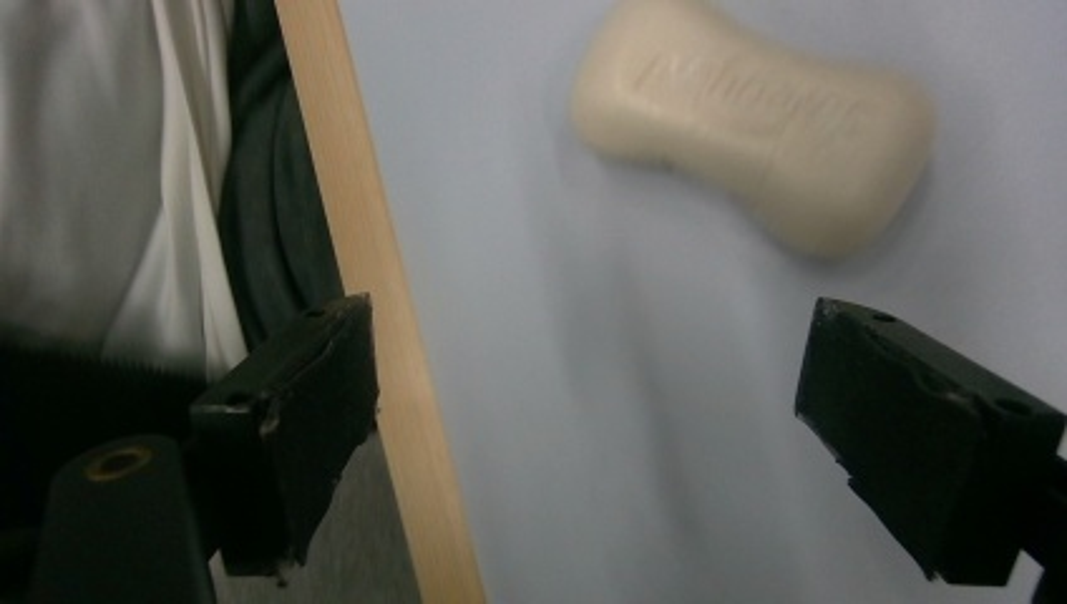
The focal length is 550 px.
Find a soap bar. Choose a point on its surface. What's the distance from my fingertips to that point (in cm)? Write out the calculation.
Where the fingertips would meet: pixel (575, 333), depth ≈ 11.2 cm
Soap bar: pixel (758, 114), depth ≈ 13.9 cm
Forward = object depth - fingertip depth = 13.9 - 11.2 = 2.7 cm
Right of the fingertips ≈ 4.9 cm
Down from the fingertips ≈ -5.4 cm
Total distance = √(forward² + right² + down²) = √(2.7² + 4.9² + (-5.4)²) = 7.8 cm
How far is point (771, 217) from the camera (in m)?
0.149
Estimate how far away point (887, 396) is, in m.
0.076
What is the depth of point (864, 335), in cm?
8.1
